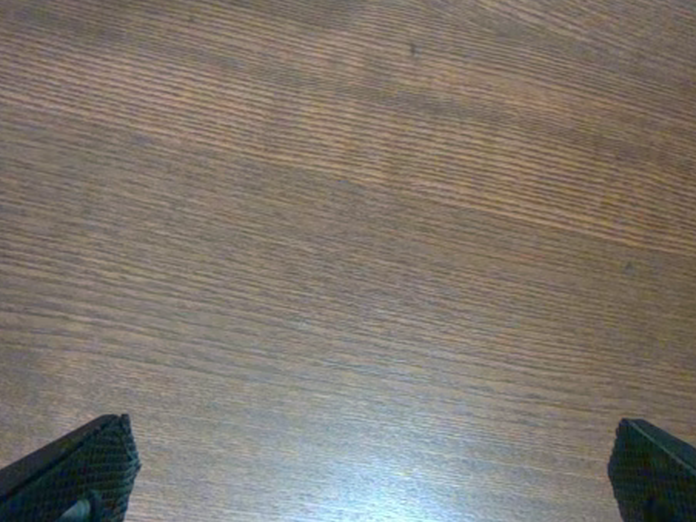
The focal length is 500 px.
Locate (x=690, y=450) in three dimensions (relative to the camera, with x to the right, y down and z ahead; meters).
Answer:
(0.053, 0.029, 0.075)

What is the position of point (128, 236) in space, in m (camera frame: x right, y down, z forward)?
(-0.102, -0.012, 0.236)

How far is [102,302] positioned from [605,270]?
258mm

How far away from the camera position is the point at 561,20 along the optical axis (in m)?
0.262

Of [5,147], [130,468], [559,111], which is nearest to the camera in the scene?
[130,468]

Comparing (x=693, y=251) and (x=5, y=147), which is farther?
(x=693, y=251)

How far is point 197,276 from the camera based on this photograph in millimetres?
240

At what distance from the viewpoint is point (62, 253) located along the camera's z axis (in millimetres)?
233

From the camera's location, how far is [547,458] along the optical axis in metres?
0.265

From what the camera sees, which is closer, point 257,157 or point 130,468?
point 130,468

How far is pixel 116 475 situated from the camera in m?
0.090

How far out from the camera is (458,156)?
0.256m

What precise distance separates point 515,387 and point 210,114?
0.207 m

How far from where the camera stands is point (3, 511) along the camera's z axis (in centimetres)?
6.5

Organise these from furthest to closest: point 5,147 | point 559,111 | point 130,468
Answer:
point 559,111 → point 5,147 → point 130,468

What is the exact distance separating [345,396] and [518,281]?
0.108 meters

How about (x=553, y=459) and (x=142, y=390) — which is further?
(x=553, y=459)

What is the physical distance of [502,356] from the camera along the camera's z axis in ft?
0.855

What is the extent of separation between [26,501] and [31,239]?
195mm

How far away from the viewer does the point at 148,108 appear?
236mm

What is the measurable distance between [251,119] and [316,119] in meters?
0.031

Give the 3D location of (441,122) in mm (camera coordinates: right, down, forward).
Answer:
(48, -71, 254)

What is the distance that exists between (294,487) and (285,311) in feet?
0.286
